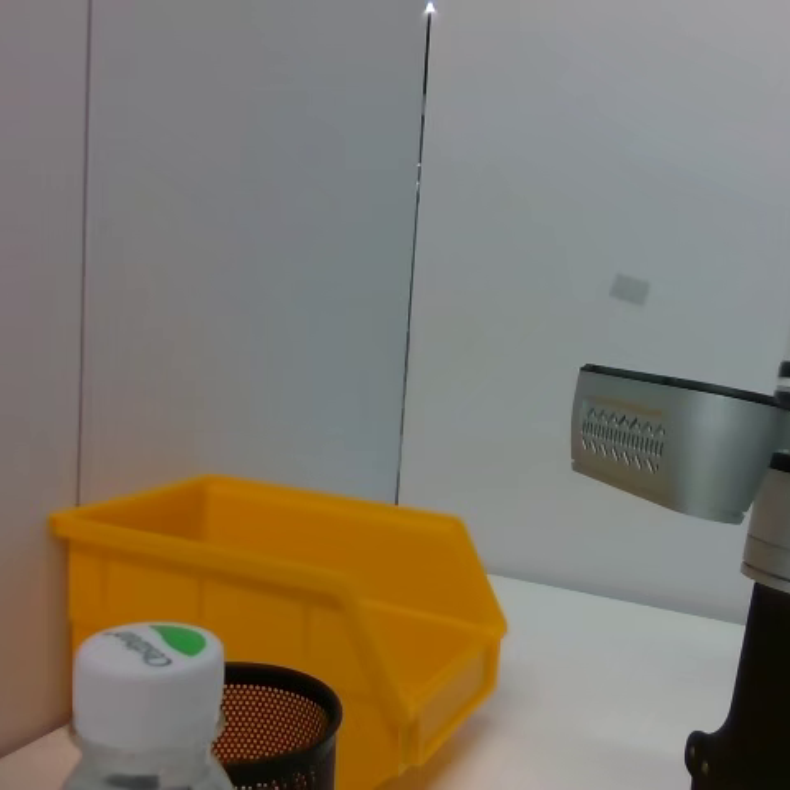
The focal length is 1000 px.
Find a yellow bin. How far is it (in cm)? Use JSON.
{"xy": [321, 576], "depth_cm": 47.2}
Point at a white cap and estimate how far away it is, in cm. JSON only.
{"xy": [148, 678], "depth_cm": 20.8}
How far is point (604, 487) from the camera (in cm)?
85.7
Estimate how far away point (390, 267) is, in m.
0.86
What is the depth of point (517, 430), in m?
0.88
